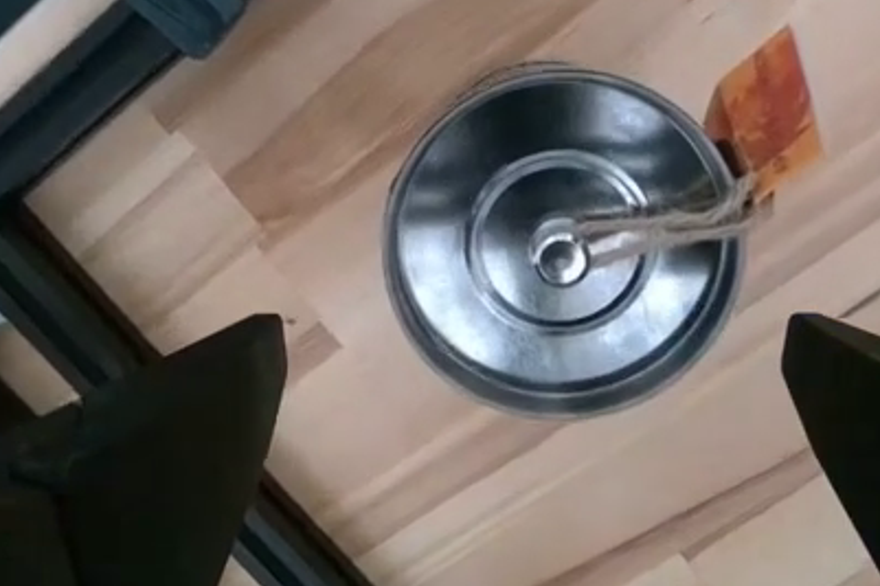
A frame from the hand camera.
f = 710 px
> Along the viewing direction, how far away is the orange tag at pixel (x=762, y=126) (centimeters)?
15.3cm or so.
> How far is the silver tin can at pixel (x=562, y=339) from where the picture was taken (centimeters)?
About 15.6cm.
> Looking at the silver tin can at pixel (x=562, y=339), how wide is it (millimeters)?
I'd estimate 75mm.
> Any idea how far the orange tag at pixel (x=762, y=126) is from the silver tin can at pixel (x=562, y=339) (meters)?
Roughly 0.063m in a straight line.
